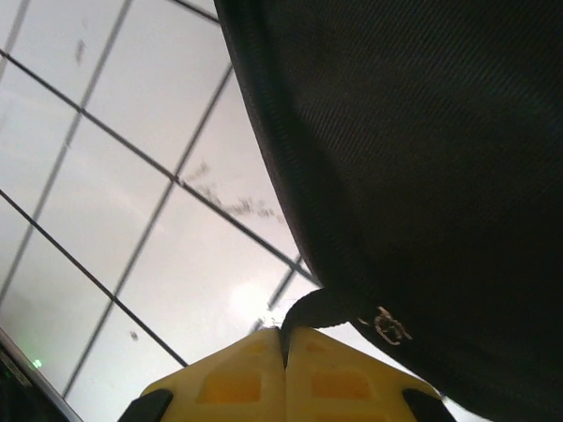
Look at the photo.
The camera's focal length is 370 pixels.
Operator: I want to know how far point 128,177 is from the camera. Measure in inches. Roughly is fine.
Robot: 10
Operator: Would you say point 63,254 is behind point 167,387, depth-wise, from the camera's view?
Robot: yes
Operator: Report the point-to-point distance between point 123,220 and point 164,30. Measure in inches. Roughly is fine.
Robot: 5
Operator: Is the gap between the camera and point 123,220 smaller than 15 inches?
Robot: yes
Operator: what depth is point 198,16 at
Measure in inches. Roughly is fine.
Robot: 9
